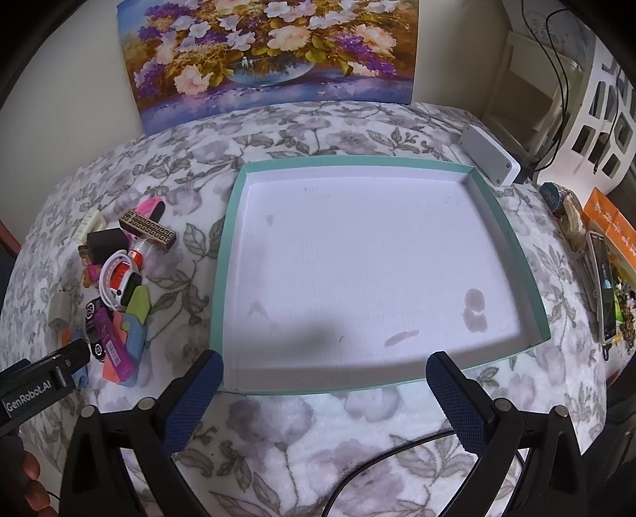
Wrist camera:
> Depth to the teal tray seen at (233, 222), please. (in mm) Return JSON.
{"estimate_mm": 216}
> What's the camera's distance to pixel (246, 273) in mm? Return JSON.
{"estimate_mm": 215}
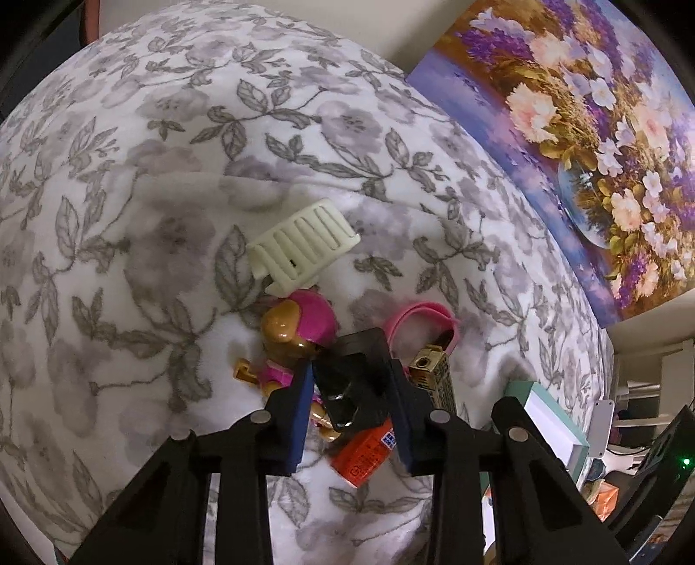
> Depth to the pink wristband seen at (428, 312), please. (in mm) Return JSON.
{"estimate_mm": 183}
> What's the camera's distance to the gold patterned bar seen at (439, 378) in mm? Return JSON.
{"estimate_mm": 143}
